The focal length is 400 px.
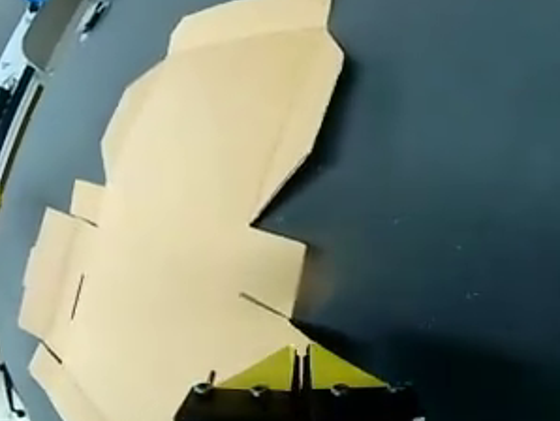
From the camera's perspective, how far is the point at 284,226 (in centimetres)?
21.0

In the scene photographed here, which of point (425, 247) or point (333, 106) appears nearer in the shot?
point (425, 247)

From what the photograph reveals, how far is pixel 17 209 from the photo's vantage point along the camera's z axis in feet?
1.79

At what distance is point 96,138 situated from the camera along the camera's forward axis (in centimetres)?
40.6

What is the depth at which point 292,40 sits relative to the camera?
25.5 centimetres

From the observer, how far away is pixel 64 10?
1.49 m

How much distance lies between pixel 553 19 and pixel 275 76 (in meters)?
0.17

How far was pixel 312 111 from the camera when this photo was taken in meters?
0.21

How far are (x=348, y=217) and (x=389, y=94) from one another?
0.07m

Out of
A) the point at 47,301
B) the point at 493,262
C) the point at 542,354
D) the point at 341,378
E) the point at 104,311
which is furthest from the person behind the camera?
the point at 47,301

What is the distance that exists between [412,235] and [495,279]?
4.2 cm

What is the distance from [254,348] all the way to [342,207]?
8.5cm

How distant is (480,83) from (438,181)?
0.178ft

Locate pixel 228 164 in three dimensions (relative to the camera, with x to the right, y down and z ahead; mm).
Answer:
(-33, -29, 251)

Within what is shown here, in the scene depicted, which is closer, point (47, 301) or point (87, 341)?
point (87, 341)

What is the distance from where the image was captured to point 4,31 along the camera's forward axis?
212.7 cm

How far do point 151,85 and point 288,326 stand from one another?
0.28 meters

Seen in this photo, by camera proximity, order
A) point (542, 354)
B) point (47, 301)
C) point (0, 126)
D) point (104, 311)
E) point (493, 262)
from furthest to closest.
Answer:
point (0, 126) > point (47, 301) > point (104, 311) > point (493, 262) > point (542, 354)

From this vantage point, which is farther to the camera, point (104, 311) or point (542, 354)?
point (104, 311)

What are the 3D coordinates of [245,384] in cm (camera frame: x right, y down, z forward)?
(-0.9, 4.1, 8.7)

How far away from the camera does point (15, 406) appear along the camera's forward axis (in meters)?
2.07

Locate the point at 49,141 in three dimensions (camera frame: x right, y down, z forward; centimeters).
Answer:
(-35.6, -10.4, 53.0)

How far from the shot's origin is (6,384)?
2014 mm
